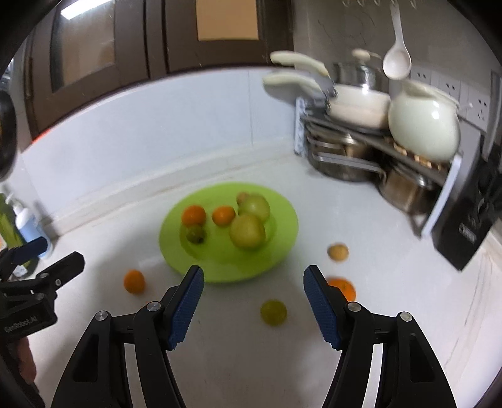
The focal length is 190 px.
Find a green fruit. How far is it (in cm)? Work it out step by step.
Position in the image: (246, 233)
Opposite edges: (229, 231), (264, 231)
Size in the image = 264 − 229 = 35 px
Real size ≈ 4.8 cm
Depth = focal length × real size ÷ size in the image = 190 × 4.8 ÷ 35 = 26.1 cm
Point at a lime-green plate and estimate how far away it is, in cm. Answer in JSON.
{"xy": [223, 262], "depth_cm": 25.6}
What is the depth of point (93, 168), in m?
0.313
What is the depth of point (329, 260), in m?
0.258
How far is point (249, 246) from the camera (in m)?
0.255
